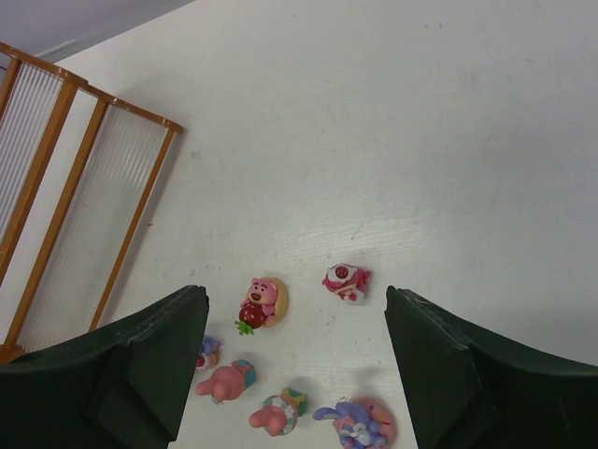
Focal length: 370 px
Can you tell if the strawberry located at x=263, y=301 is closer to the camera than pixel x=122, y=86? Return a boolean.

True

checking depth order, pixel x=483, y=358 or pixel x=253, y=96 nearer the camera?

pixel x=483, y=358

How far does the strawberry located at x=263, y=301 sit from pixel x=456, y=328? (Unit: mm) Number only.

364

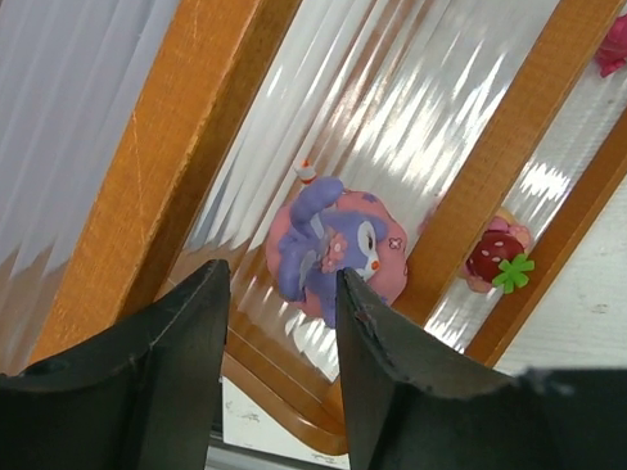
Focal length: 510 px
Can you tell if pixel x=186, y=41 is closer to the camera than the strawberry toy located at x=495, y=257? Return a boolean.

True

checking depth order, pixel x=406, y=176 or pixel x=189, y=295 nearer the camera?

pixel x=189, y=295

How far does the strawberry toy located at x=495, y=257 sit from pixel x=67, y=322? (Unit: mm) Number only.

235

